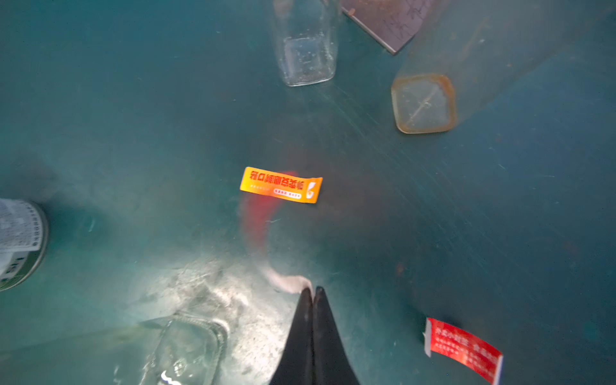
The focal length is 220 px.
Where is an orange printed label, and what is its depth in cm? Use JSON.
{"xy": [281, 184], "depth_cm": 19.8}
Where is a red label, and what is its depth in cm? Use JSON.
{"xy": [463, 348], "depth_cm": 15.8}
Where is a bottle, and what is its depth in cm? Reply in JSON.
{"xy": [186, 346], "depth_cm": 17.7}
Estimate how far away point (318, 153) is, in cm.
20.3
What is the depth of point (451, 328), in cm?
16.2
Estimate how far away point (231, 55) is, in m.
0.23
